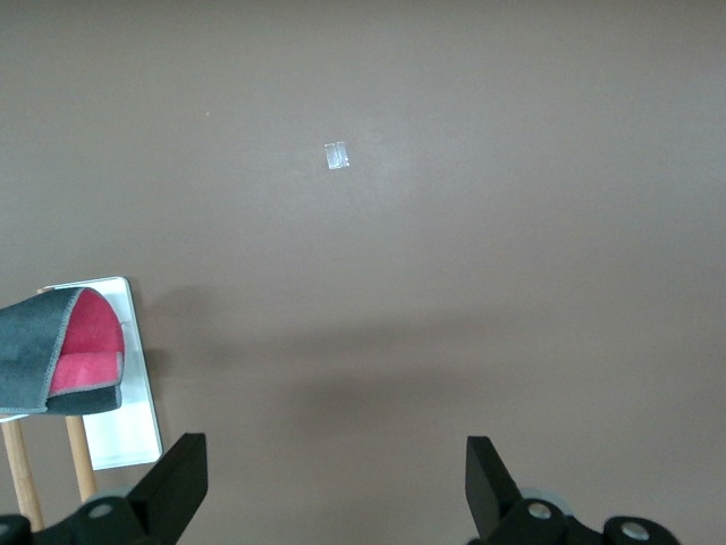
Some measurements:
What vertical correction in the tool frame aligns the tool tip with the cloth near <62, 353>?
Move the gripper 0.040 metres down.

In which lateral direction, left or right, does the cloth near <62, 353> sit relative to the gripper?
Left, I think.

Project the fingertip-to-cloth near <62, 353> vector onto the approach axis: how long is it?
0.278 metres ahead.

